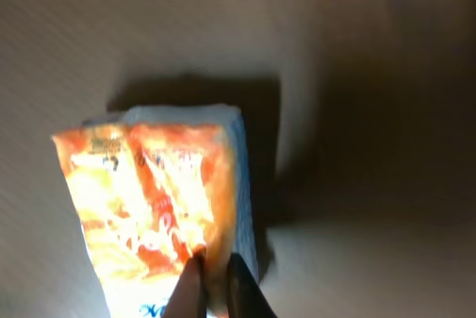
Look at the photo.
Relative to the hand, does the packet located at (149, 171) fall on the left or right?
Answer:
Left.
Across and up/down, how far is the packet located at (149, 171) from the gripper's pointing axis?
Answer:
1.7 cm to the left, 3.4 cm up.
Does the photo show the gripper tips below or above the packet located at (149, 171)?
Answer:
Below.
